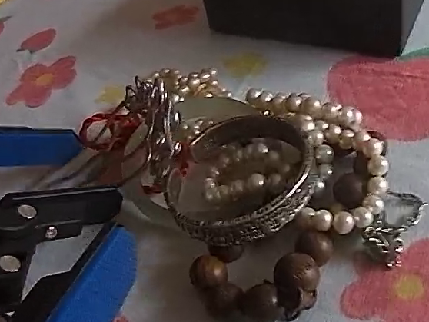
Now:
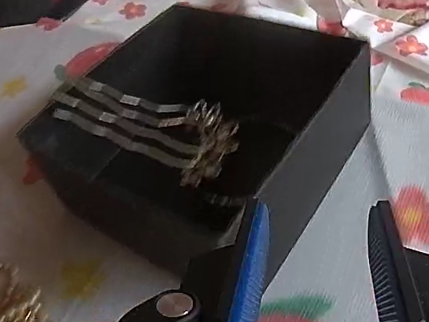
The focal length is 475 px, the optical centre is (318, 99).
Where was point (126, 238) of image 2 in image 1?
[291, 21]
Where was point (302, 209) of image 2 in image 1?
out of view
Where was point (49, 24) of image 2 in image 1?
out of view
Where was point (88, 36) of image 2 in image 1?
out of view
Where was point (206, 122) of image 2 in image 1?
out of view
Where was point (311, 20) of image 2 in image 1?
out of view
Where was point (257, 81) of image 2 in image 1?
out of view
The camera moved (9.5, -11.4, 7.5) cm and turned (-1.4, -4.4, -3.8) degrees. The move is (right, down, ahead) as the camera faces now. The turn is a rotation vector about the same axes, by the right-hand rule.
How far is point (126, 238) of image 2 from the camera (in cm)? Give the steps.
Match in image 1: (291, 21)
Lens distortion: too large to triangulate
Estimated depth ≈ 19.4 cm
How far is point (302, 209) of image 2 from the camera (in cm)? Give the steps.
Match in image 1: out of view, so can't triangulate
Estimated depth ≈ 19.9 cm
